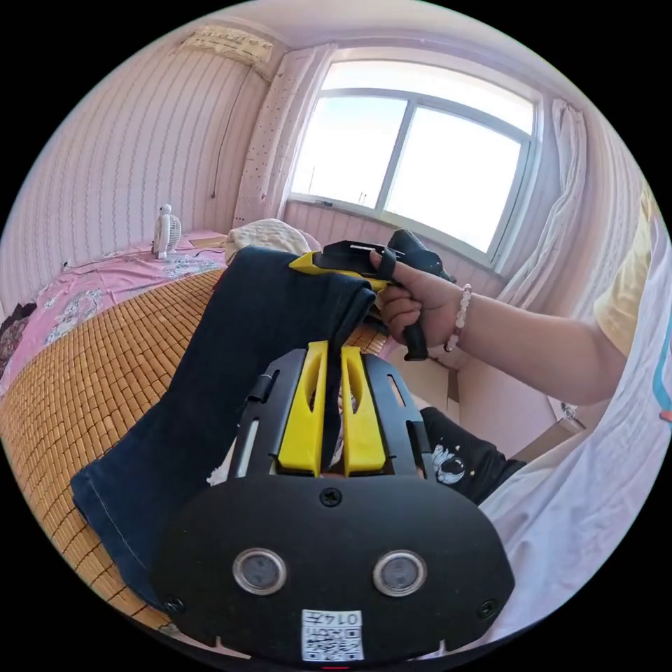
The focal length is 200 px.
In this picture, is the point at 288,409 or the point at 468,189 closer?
the point at 288,409

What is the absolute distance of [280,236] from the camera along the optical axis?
0.720 m

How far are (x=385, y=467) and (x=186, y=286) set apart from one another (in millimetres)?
1020

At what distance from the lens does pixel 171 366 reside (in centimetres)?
41.7

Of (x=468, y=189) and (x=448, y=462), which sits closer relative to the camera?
(x=448, y=462)

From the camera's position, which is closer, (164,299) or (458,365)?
(164,299)

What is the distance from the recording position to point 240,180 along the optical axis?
5.472 feet

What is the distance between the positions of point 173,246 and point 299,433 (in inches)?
61.57

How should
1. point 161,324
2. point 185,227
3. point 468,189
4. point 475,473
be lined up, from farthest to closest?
point 185,227
point 468,189
point 161,324
point 475,473

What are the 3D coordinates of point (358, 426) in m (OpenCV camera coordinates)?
(0.008, 0.033, 0.072)

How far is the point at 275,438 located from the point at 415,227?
1923 mm

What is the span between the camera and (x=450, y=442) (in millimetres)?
311

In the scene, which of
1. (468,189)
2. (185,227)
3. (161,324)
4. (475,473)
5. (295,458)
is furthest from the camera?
(185,227)

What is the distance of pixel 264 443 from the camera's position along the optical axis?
0.064 m

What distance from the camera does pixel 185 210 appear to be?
4.557ft

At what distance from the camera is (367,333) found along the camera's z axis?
77.0cm

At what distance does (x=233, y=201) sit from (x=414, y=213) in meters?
2.017

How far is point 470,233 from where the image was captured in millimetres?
1362

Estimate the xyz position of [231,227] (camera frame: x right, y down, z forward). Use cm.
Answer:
(-131.1, -139.9, 197.5)

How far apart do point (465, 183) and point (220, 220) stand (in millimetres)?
2588

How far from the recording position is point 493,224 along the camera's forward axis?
123.2 centimetres

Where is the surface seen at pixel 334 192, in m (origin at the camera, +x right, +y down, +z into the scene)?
(-0.037, -1.501, 1.645)

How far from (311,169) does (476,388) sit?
8.536 feet
